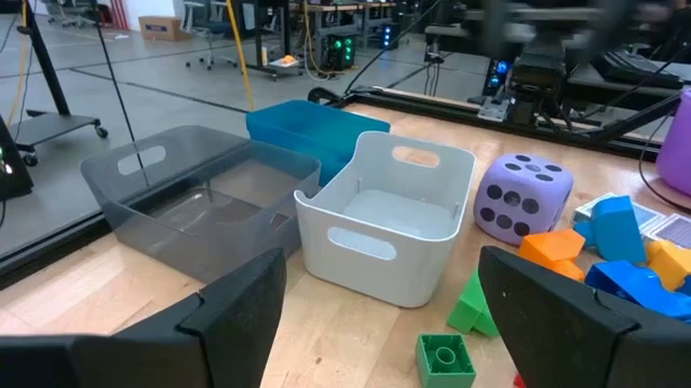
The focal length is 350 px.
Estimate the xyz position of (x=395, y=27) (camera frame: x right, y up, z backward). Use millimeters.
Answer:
(745, 2690, -5501)

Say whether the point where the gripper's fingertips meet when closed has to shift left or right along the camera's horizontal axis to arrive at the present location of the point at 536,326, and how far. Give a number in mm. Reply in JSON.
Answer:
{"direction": "right", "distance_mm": 32}

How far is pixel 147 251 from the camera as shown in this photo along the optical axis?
0.334 meters

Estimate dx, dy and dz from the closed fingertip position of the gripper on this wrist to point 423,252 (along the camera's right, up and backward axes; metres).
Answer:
(0.047, -0.023, -0.155)

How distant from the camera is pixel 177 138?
407 millimetres

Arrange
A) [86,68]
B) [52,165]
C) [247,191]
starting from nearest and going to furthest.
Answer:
[247,191]
[52,165]
[86,68]

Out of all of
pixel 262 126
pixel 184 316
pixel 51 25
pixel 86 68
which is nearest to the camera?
pixel 184 316

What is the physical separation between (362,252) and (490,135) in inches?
20.15

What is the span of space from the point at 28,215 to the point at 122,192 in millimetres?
1967

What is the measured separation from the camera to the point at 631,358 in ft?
0.181

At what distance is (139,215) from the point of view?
30.4cm

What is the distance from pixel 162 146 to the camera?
1.288 feet

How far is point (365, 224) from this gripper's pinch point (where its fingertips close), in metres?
0.162

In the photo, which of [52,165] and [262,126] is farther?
[52,165]

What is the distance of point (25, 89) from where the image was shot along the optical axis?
10.179 feet

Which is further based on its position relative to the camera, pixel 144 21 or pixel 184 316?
pixel 144 21

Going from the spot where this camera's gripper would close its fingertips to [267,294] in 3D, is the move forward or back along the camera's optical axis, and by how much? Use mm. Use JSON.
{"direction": "back", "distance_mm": 21}

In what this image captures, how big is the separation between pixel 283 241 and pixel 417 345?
0.147 metres

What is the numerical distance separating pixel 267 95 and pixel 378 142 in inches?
136.22

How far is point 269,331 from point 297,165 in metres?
0.293

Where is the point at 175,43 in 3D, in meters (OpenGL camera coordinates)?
(-2.619, 2.331, -5.245)

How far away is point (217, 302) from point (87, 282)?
0.316 metres

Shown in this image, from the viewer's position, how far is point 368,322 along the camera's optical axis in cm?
28.8

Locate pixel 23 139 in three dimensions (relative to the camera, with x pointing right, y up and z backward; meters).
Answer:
(-2.045, 0.364, -2.175)

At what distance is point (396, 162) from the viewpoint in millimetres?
450

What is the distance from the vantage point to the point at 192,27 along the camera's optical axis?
4748 millimetres

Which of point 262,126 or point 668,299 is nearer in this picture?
point 668,299
